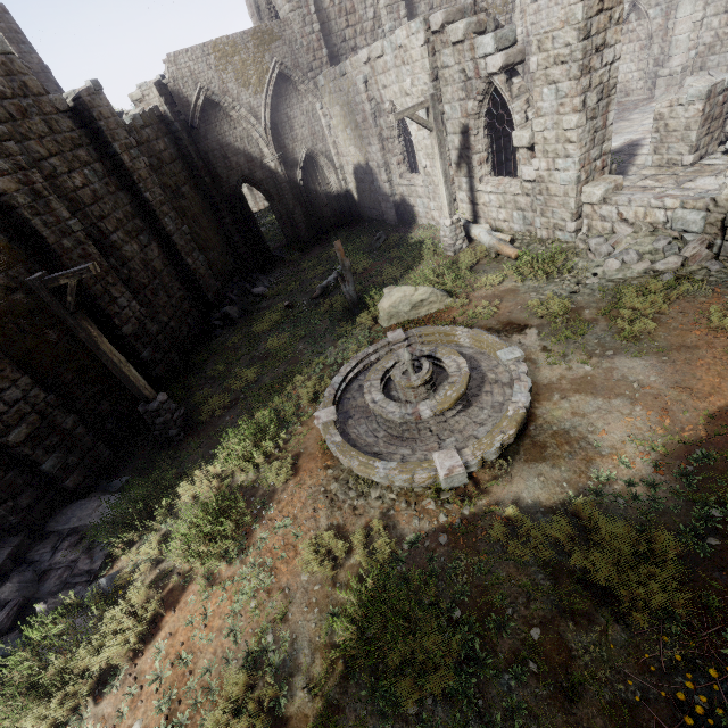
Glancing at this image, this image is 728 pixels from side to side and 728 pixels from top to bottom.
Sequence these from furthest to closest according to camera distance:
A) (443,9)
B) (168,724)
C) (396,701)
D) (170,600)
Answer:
(443,9), (170,600), (168,724), (396,701)

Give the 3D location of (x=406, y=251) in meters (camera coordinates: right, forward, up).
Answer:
(1.58, 13.52, 4.16)

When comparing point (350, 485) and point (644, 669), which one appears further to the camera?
point (350, 485)

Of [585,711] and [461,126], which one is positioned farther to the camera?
[461,126]

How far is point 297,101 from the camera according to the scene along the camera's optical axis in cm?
1919

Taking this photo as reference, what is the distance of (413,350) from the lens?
305 inches

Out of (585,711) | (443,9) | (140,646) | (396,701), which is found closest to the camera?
(585,711)

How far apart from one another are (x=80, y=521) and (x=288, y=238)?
17.5 meters

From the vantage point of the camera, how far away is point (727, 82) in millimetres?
10484

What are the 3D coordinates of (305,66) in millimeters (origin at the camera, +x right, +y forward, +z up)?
(-2995, 18609, 15207)

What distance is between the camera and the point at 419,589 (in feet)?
15.1

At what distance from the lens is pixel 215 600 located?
573 centimetres

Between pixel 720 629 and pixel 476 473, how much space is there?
2.98m

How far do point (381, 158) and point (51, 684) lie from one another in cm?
1927

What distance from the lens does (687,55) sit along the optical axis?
1697 cm

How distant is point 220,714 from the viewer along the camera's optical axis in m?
4.35

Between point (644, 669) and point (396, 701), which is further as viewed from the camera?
point (396, 701)

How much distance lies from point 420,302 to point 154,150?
13415 millimetres

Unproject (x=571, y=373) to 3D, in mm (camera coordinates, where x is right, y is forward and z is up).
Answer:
(3859, 6766, -180)

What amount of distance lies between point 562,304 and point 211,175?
17.7 meters

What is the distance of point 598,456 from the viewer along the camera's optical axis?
5.44m

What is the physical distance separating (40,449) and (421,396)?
8.59 meters

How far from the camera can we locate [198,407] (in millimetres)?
10727
